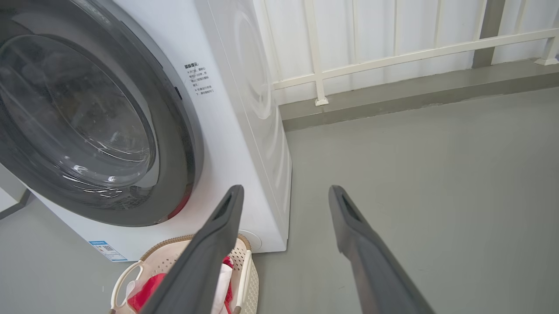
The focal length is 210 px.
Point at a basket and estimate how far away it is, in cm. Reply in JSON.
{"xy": [158, 260], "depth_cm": 56.0}
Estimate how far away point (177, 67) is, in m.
0.337
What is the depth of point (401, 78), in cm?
125.5
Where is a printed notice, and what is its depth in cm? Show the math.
Pixel: (198, 77)
Endpoints: (193, 62), (204, 94)
Size in the image = √((204 − 193)² + (94 − 62)²) = 34 px
Real size ≈ 5.2 cm
Depth = focal length × real size ÷ size in the image = 210 × 5.2 ÷ 34 = 32.1 cm
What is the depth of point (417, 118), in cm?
102.2
